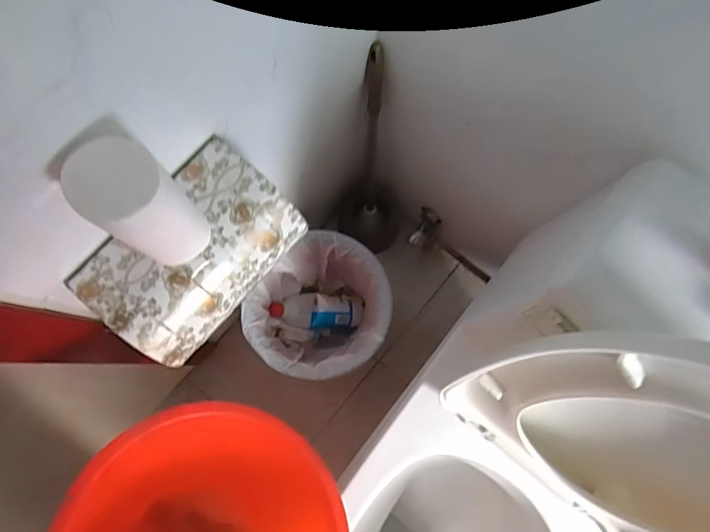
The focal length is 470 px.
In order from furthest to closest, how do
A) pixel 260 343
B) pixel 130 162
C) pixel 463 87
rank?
pixel 463 87 → pixel 260 343 → pixel 130 162

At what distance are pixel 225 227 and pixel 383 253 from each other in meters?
0.667

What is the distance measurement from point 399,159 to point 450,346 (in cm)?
53.6

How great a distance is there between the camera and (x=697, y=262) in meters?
0.440

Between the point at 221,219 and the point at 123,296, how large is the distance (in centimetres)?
11.5

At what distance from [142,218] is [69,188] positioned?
1.96 inches

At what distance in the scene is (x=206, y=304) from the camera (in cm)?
46.9

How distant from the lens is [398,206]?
1.124m

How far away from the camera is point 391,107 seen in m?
1.055

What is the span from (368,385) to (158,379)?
0.458 meters

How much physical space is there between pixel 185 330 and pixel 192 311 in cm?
2.1

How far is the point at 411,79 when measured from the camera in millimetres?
1024

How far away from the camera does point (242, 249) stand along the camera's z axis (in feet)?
1.552

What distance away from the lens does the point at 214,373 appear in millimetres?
1049

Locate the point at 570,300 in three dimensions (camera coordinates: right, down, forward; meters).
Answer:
(0.209, 0.033, 0.459)

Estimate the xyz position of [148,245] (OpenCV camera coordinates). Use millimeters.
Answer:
(-163, -16, 374)

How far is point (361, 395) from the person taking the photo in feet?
3.450

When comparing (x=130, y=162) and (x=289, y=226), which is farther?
(x=289, y=226)

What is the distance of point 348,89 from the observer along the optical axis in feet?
2.279

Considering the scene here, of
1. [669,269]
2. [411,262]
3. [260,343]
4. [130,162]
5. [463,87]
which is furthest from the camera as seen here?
[411,262]

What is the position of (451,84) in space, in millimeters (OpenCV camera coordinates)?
(206, -388, 1008)

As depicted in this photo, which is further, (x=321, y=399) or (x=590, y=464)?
(x=321, y=399)

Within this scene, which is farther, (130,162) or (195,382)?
(195,382)
